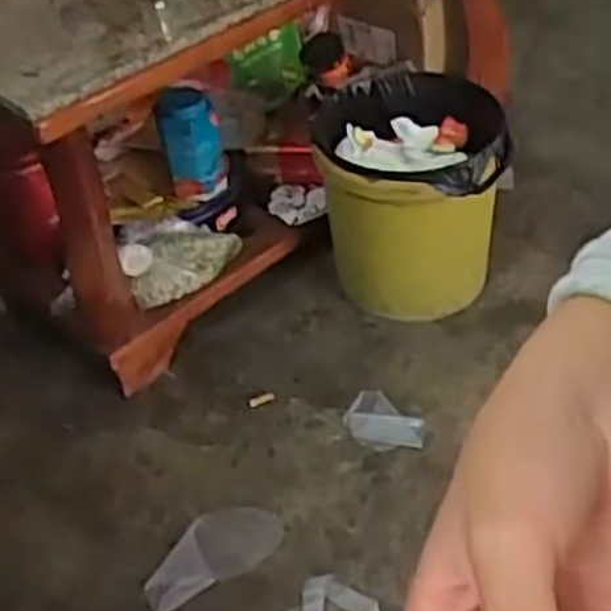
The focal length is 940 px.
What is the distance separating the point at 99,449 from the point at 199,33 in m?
0.546

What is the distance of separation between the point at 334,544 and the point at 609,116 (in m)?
1.077

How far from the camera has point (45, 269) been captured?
1.427 meters

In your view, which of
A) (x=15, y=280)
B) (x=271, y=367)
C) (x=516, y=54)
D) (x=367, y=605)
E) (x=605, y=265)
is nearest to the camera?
(x=605, y=265)

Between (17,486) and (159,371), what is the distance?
23.5 cm

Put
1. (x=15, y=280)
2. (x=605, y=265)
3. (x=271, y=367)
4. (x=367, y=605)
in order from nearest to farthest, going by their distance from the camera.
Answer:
(x=605, y=265) → (x=367, y=605) → (x=271, y=367) → (x=15, y=280)

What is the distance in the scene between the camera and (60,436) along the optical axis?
50.53 inches

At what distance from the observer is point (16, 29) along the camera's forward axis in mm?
1181

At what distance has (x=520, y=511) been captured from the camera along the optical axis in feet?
0.785

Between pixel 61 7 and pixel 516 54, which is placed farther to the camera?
pixel 516 54

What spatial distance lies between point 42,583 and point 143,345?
1.078ft

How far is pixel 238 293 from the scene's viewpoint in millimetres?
1399

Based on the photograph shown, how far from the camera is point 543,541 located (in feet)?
0.775

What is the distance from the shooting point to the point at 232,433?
4.090 ft

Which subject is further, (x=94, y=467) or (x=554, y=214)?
(x=554, y=214)

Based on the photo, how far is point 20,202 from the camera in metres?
1.359

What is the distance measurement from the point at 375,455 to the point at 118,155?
1.980 feet

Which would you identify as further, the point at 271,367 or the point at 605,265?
the point at 271,367

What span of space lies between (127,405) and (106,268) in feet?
0.606

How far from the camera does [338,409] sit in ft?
4.156

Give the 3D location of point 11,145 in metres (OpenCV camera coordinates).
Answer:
(-0.389, -0.211, 1.283)

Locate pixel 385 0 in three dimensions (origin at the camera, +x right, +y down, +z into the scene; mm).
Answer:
(132, -495, 1543)

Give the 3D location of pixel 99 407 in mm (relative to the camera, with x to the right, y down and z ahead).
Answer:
(-279, 138, 1297)
